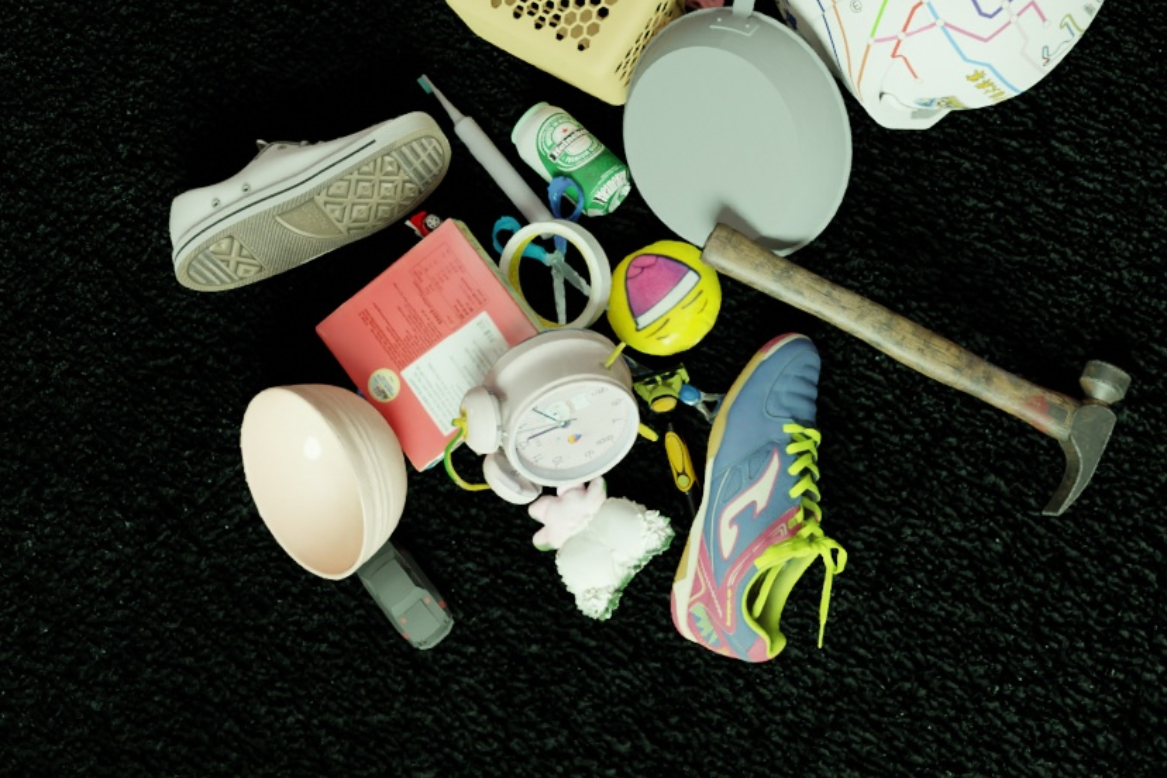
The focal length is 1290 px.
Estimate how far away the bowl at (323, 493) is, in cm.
99.1
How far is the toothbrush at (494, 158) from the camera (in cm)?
109.7
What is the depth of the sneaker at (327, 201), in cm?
108.4
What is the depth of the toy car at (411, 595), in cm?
99.3
